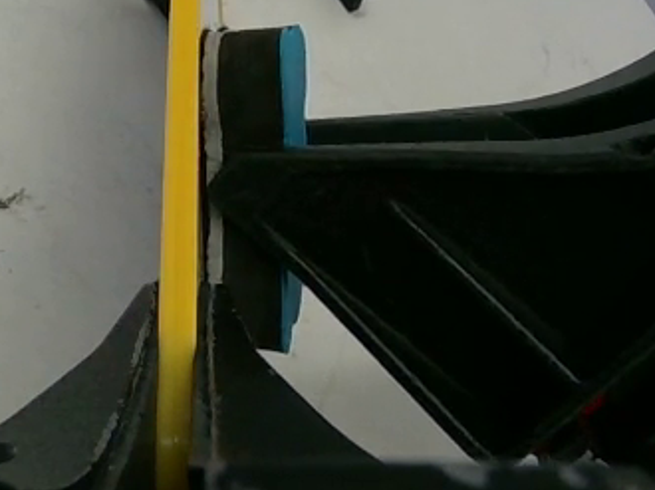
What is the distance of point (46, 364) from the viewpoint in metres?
0.29

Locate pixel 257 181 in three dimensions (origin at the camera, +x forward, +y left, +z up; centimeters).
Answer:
(16.3, 1.5, 1.3)

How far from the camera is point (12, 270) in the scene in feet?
0.96

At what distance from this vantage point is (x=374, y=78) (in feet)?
1.61

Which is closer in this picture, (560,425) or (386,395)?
(560,425)

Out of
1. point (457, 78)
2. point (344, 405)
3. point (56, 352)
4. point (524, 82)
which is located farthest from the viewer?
point (524, 82)

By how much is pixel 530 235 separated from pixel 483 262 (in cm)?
1.0

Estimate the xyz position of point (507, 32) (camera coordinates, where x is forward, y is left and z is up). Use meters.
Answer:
(0.615, -0.136, 0.163)

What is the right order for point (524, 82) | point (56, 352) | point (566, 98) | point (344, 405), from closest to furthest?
point (566, 98) < point (56, 352) < point (344, 405) < point (524, 82)

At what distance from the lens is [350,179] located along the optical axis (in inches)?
6.28

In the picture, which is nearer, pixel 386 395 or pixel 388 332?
pixel 388 332

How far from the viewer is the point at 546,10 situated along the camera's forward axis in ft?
2.21

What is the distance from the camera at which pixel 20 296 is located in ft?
0.96

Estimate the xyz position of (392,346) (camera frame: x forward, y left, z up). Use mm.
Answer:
(166, -13, -21)

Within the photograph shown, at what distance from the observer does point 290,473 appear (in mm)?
34

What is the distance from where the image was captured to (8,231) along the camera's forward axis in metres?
0.30

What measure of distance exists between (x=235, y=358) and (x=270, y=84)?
0.08 meters

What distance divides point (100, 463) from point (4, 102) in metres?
0.29

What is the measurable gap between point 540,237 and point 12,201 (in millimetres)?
228

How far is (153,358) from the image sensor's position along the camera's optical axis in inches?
4.09

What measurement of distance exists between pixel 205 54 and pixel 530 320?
8.8 cm

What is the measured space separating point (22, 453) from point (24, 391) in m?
0.23

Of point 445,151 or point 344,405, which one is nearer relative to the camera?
point 445,151
